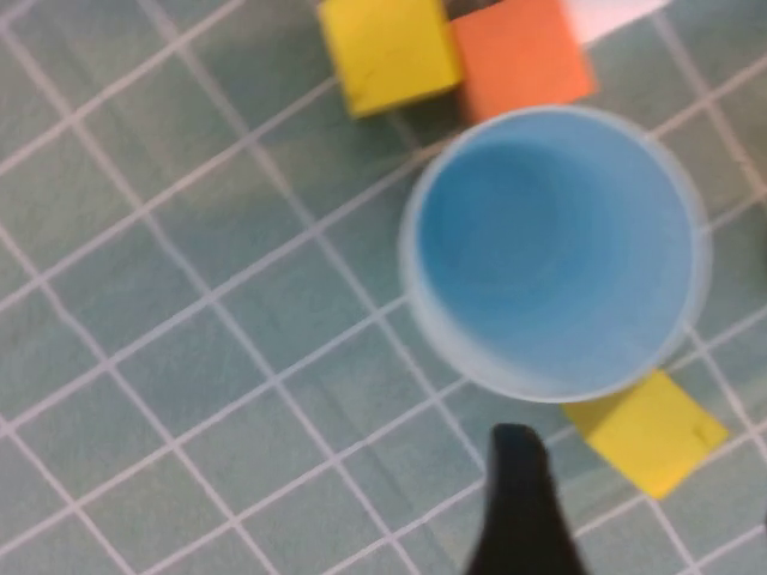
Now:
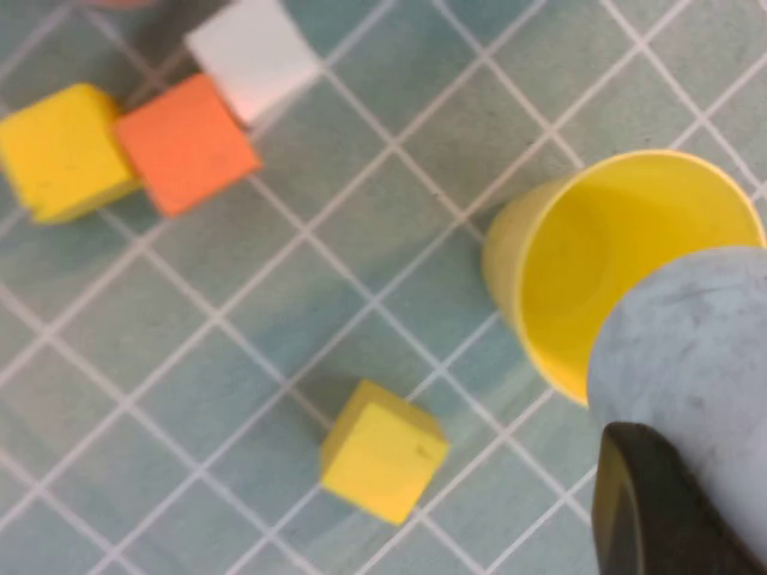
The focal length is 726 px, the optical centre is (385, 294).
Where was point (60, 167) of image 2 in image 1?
[392, 58]
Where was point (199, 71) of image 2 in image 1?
out of view
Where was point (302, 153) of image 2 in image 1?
[608, 92]
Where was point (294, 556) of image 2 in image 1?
hidden
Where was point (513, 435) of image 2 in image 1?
[763, 435]
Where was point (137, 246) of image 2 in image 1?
[419, 157]
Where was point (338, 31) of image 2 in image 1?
out of view
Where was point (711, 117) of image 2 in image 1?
out of view
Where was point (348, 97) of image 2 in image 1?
[670, 39]
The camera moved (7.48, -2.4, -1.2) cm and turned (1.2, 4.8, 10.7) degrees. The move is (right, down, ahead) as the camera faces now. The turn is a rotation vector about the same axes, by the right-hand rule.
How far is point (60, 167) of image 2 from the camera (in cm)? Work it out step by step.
Same point in image 1: (392, 58)
Lens distortion: small
Corrected for the turn = (392, 58) rotated by (-1.2, -4.8, -10.7) degrees = (289, 82)
Parallax in x = 289 - 60 = 229 px
Pixels from centre = 289 - 385 = -96 px
Depth = (focal length × move right - pixels from centre × move ahead) / parallax = (726 × 7.48 - (-96) × (-1.2)) / 229 = (5430.48 - 115.2) / 229 = 5315.28 / 229 = 23.2 cm
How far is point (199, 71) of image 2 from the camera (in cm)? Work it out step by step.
Same point in image 1: out of view, so can't triangulate
Estimated depth ≈ 27.2 cm
